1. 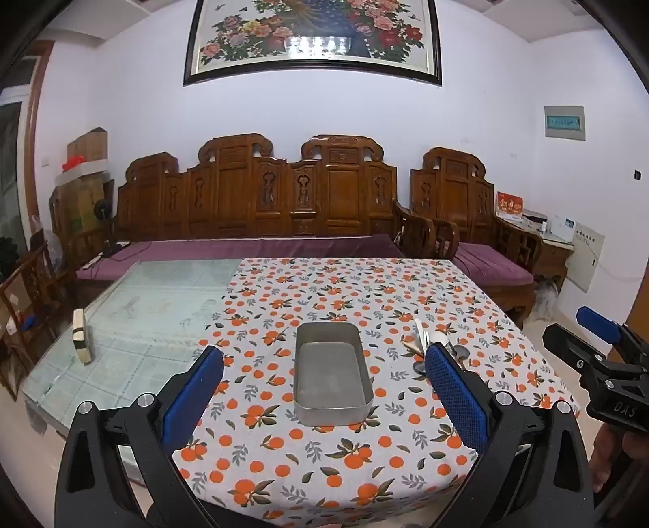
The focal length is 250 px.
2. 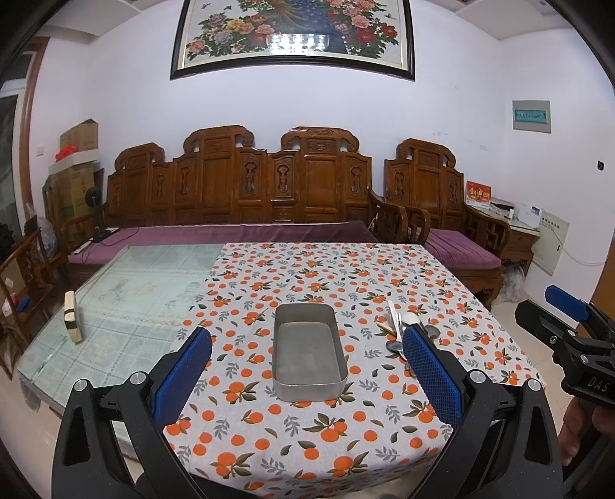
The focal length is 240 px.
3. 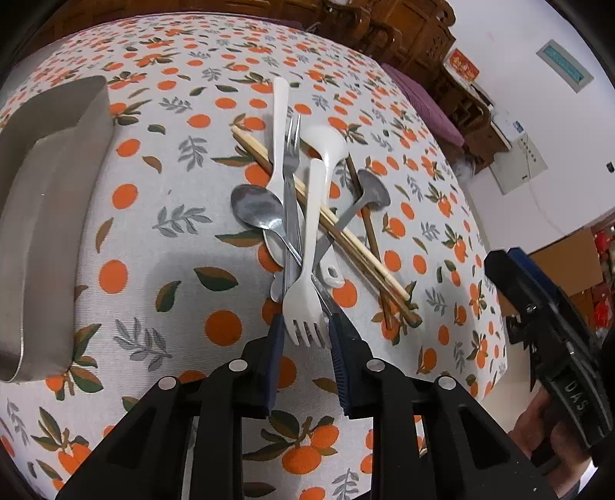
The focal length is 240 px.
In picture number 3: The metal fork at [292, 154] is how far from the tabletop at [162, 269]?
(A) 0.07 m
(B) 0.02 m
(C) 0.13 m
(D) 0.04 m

(C) 0.13 m

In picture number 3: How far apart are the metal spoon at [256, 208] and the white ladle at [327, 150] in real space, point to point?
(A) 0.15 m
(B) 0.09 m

(B) 0.09 m

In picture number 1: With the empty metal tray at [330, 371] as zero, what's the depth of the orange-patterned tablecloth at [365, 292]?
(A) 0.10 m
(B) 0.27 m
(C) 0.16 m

(B) 0.27 m

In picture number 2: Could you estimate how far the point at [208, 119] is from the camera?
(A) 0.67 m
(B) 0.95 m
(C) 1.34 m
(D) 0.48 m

(C) 1.34 m

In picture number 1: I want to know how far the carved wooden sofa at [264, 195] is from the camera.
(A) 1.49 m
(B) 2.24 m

(A) 1.49 m

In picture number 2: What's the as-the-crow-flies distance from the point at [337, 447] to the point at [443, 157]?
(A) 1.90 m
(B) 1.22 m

(A) 1.90 m

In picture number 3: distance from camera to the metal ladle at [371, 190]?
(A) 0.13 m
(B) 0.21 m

(B) 0.21 m

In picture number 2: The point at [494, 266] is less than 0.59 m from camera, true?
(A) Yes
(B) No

(B) No

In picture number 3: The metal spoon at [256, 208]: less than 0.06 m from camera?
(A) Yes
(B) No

(B) No

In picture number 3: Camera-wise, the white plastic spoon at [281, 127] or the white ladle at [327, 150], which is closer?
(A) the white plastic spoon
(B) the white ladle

(A) the white plastic spoon

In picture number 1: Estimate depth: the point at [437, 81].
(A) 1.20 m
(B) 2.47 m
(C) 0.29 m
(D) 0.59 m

(A) 1.20 m

